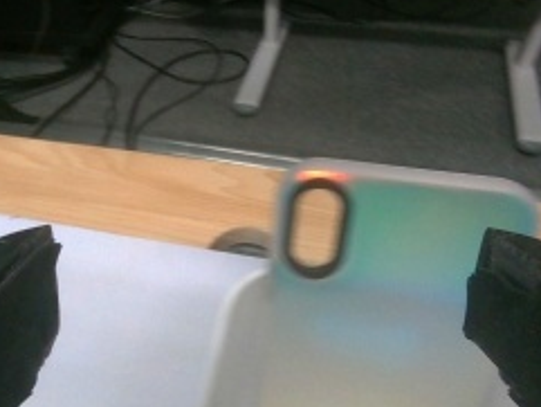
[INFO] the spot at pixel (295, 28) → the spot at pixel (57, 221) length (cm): 153
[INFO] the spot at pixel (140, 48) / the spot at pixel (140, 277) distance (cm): 151
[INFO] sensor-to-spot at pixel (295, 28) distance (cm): 171
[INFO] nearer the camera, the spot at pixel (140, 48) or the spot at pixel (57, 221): spot at pixel (57, 221)
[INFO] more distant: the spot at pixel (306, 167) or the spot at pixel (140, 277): spot at pixel (140, 277)
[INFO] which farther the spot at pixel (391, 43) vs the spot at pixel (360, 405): spot at pixel (391, 43)
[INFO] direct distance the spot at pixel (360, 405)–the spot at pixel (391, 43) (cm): 163
